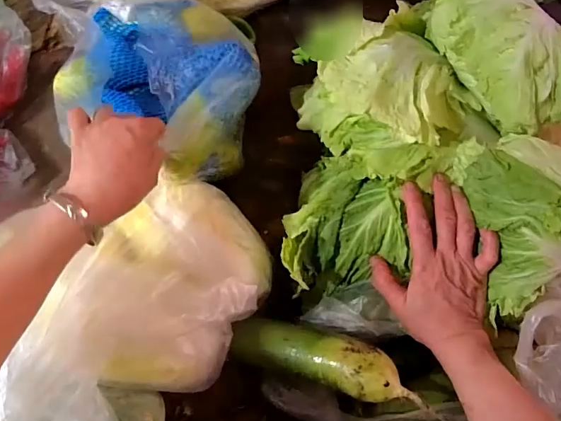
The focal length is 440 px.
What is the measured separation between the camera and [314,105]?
52.5 centimetres

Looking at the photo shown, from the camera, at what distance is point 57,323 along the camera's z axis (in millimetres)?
343

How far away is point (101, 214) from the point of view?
0.323 meters

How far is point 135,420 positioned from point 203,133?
0.308m

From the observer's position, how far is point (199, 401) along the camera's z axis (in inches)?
17.75

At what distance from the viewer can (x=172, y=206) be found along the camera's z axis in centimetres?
46.3

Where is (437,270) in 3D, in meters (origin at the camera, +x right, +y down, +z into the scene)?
(0.153, 0.052, 0.400)

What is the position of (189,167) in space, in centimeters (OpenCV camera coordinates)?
(-9.7, -4.8, 46.3)

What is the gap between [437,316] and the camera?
1.283ft

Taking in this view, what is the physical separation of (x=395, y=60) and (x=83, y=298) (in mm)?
398

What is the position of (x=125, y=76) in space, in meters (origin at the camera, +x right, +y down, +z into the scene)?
(-0.178, -0.168, 0.487)

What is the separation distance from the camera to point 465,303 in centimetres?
39.4

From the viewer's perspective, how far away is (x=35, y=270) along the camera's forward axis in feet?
0.928

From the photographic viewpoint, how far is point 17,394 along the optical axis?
0.290 meters

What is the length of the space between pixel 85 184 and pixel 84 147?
4.5 centimetres
